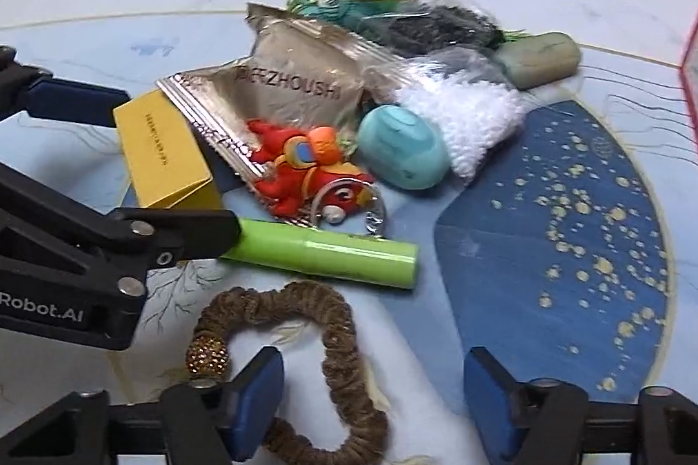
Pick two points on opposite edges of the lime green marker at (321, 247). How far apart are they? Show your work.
Physical span ≈ 1.7 cm
Opposite edges: (317, 275), (324, 229)
Span in pixels = √((324 − 317)² + (275 − 229)²) = 47 px
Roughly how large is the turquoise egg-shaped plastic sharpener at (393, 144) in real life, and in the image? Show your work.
Physical span ≈ 3.9 cm
Opposite edges: (360, 124), (445, 175)
Span in pixels = √((445 − 360)² + (175 − 124)²) = 99 px
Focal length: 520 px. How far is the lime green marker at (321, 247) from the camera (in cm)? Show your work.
Distance from the camera = focal length × physical span / span in pixels = 520 × 1.7 / 47 = 18.8 cm
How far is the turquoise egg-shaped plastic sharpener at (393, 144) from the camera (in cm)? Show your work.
Distance from the camera = focal length × physical span / span in pixels = 520 × 3.9 / 99 = 20.5 cm
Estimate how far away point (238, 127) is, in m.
0.203
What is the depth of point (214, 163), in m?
0.219
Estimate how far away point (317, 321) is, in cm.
17.3
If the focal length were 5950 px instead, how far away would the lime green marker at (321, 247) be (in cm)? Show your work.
Distance from the camera = focal length × physical span / span in pixels = 5950 × 1.7 / 47 = 215.2 cm
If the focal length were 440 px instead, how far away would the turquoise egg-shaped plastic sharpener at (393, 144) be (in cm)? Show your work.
Distance from the camera = focal length × physical span / span in pixels = 440 × 3.9 / 99 = 17.3 cm
